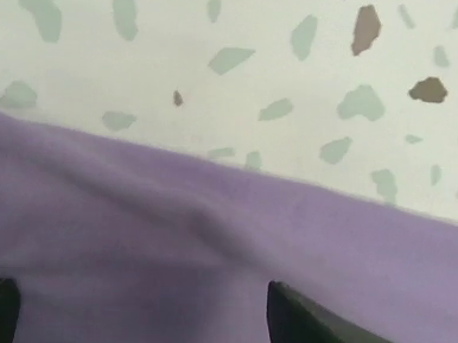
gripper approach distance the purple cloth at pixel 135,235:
0.9 in
